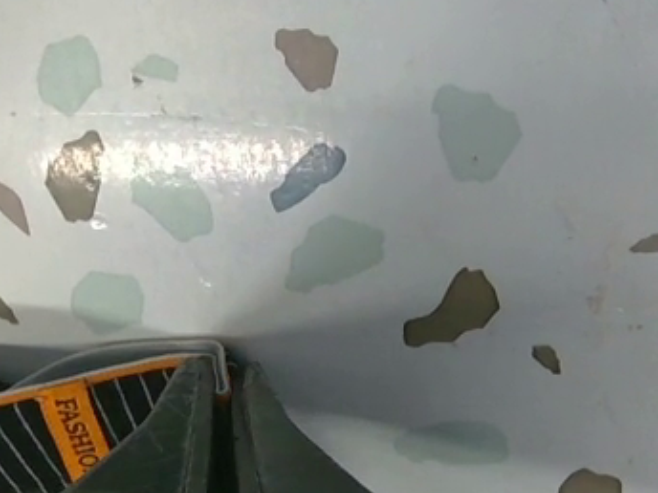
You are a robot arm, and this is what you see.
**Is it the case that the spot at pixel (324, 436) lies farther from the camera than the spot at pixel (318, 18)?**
Yes

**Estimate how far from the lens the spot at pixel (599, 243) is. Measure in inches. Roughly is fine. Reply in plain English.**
The spot at pixel (599, 243) sits about 5 inches away.

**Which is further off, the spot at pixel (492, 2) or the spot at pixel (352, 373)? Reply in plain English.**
That's the spot at pixel (352, 373).

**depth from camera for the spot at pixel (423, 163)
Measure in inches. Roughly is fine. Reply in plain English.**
5 inches from the camera.

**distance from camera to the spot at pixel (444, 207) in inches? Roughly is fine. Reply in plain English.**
5 inches.

